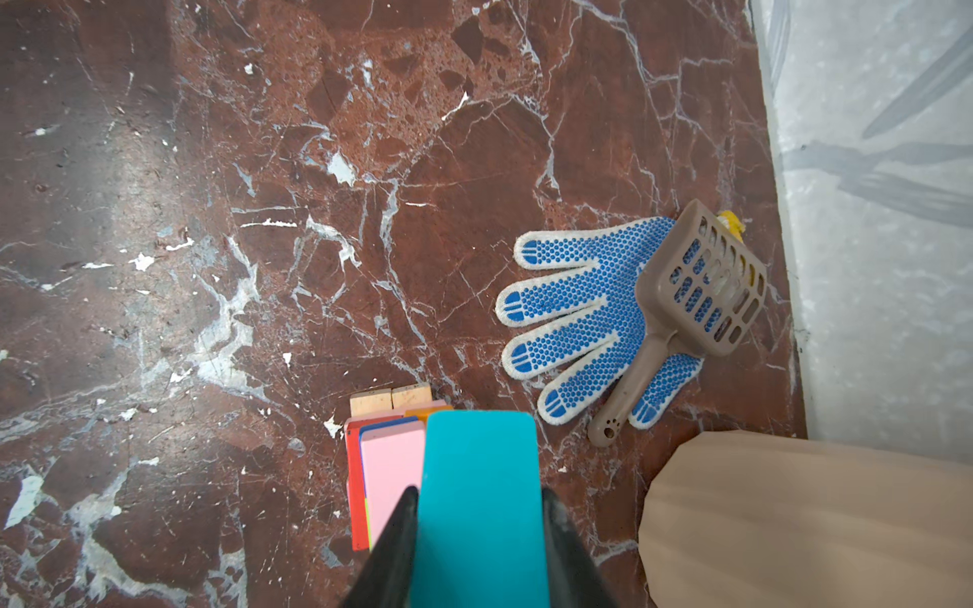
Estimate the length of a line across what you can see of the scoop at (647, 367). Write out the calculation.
Actual size ≈ 19.0 cm
Edges: (595, 444), (737, 239)
Apparent size = √((737 - 595)² + (444 - 239)²) = 249 px
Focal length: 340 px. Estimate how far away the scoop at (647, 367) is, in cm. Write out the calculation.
Distance = focal length × actual size / apparent size = 340 × 19.0 / 249 = 25.9 cm
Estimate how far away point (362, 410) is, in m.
0.212
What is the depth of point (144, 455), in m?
0.199
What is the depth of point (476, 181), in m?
0.247
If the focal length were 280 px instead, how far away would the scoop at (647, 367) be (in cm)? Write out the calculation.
Distance = focal length × actual size / apparent size = 280 × 19.0 / 249 = 21.4 cm
